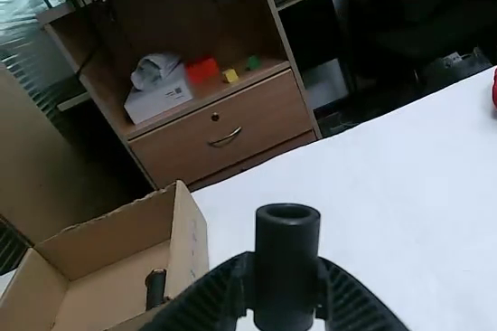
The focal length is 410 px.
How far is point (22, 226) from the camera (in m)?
1.136
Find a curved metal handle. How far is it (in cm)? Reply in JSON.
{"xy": [224, 139], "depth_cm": 118.5}
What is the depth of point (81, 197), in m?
1.454
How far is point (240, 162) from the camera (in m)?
1.238
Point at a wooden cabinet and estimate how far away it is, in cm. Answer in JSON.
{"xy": [281, 30], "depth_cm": 107.1}
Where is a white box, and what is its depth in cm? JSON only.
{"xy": [158, 90], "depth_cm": 116.2}
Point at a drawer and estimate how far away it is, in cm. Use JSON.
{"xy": [263, 120], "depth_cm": 117.6}
